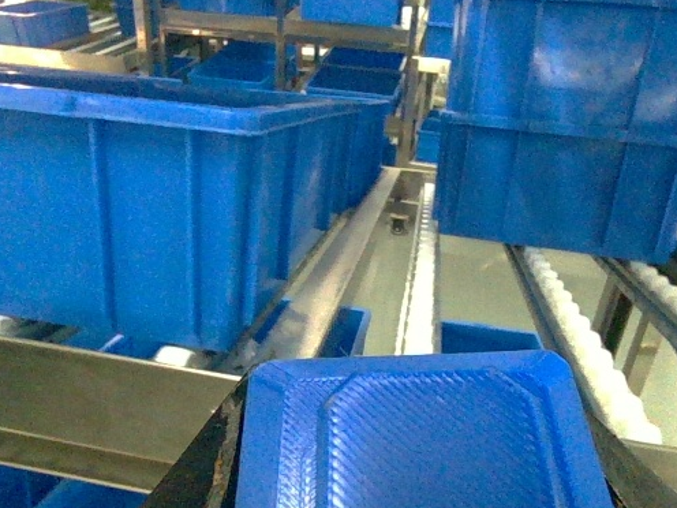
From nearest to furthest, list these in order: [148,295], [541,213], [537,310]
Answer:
[148,295] → [537,310] → [541,213]

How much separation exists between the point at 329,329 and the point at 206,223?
129 mm

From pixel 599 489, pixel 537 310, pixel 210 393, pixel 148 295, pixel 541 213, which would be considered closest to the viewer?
pixel 599 489

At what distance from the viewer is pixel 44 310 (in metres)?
0.412

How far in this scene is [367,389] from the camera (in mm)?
72

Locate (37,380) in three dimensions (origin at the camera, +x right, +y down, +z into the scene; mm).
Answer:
(-187, 79, 346)

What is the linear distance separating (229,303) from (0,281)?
0.175 metres

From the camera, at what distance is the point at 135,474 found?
1.204ft

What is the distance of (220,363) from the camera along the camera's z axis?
390 mm

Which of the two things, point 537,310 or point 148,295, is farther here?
point 537,310

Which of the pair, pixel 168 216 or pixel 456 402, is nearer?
pixel 456 402

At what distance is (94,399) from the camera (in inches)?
13.48

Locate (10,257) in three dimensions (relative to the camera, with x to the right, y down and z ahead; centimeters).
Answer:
(-23.3, 0.3, 39.9)

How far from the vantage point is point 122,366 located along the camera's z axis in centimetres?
33.3

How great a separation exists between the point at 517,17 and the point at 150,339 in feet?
1.899

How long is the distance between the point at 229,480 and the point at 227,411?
12mm

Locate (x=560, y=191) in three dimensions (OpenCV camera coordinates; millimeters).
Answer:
(299, -84, 735)

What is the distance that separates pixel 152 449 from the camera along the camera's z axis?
0.349m

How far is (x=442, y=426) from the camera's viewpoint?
2.72 inches

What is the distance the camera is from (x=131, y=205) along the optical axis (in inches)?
14.47

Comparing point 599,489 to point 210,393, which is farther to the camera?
point 210,393

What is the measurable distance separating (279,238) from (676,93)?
0.533 meters

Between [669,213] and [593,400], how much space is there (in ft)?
1.367
